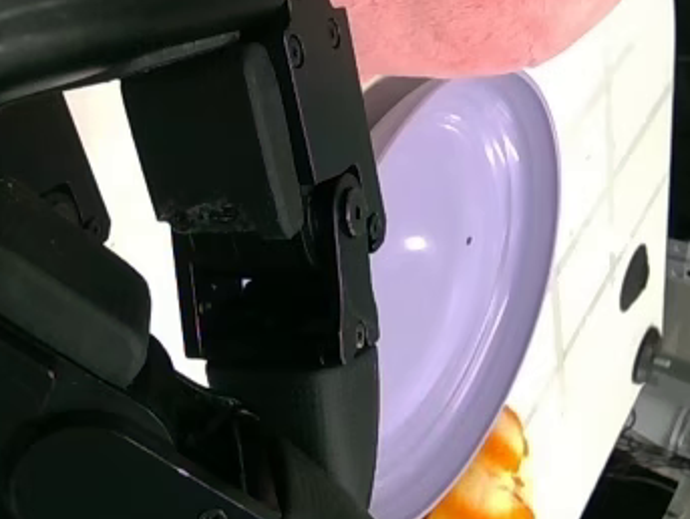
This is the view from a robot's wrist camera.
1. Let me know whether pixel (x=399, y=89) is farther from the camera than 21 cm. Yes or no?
Yes.
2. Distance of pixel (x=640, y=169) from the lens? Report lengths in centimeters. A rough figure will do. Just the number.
60
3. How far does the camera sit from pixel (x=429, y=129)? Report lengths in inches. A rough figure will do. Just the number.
12
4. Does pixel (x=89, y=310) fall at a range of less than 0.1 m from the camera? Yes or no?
Yes.
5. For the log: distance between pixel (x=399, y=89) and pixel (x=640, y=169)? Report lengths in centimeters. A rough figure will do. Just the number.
38
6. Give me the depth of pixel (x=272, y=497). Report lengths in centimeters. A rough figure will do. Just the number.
9
